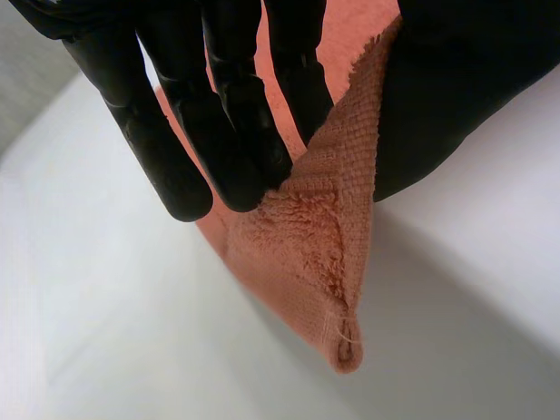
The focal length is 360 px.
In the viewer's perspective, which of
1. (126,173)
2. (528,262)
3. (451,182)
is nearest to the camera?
(528,262)

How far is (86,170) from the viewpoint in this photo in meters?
0.411

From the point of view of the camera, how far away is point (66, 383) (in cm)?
25.3

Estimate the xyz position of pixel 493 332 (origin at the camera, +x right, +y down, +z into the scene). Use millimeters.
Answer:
(87, 50, 143)

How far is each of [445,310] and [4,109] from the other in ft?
2.407

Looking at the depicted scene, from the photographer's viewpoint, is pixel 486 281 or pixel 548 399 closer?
pixel 548 399

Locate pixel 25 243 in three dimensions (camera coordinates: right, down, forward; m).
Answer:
(-0.289, 0.038, 0.402)

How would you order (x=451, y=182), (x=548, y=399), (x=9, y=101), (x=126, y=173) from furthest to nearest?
(x=9, y=101) → (x=126, y=173) → (x=451, y=182) → (x=548, y=399)

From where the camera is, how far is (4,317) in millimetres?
346

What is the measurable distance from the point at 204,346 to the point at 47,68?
24.53 inches

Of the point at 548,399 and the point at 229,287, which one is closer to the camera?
the point at 548,399

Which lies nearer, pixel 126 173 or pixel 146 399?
pixel 146 399

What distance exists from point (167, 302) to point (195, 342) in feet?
0.130

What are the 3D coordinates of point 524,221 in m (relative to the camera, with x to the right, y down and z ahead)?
(0.107, 0.005, 0.154)

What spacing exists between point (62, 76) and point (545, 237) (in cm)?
72.9

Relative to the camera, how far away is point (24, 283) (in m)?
0.358

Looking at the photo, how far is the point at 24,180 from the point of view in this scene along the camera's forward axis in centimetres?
50.9

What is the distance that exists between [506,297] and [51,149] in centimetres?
57.3

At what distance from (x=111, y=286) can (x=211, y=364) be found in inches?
4.91

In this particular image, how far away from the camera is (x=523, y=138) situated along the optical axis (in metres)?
0.169

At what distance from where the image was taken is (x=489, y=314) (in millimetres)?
146

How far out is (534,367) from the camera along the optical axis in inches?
5.19

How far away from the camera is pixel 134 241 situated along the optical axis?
0.945ft
